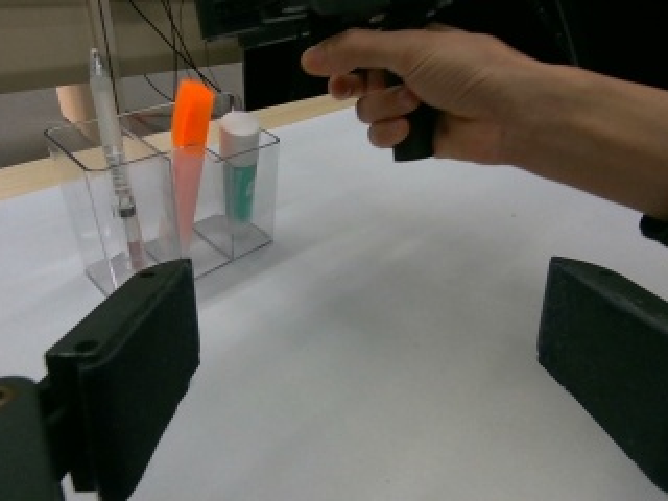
At what distance from the camera does the surface at (x=147, y=32) appear, in metres? Leave out the unit. 1.606
The surface at (x=662, y=251) — depth, in metres? Leave out the unit. 0.417
How far does the surface at (x=205, y=76) sit from the surface at (x=153, y=124), in metres? Leave out the unit. 1.714
What's the camera depth reading for the surface at (x=222, y=216), in metres? Leave out the unit. 0.303
Camera distance of the surface at (x=205, y=76), in metres? Leave out the unit. 1.848
Please report the distance between the lens and the surface at (x=299, y=230). (in metres) Leave out the unit. 0.379
